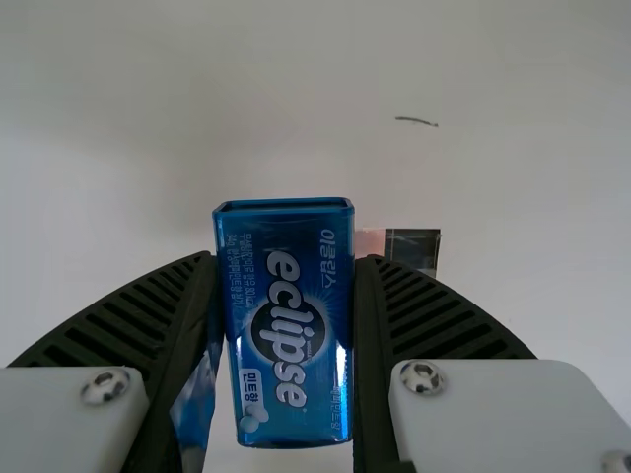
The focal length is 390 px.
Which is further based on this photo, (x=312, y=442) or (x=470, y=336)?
(x=312, y=442)

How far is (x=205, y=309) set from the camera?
0.096m

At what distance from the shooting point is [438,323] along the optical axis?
8.8cm

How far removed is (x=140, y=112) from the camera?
0.170m

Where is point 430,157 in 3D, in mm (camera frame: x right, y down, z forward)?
(59, -38, 197)

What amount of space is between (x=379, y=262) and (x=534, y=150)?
13.9 centimetres

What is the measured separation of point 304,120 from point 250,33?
0.044 meters

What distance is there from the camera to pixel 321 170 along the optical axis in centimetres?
19.0

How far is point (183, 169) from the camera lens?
0.180 meters

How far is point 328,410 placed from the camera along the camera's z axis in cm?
11.9

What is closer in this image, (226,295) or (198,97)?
(226,295)

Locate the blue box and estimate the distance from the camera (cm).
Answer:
(285,330), 11.4 cm

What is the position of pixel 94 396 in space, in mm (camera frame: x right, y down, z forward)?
(-36, 27, 62)

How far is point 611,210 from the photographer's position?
223 mm

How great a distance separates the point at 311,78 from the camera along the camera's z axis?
0.580ft

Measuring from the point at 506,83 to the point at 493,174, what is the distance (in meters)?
0.046

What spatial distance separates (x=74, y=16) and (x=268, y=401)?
6.62 inches

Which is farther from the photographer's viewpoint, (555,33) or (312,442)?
(555,33)
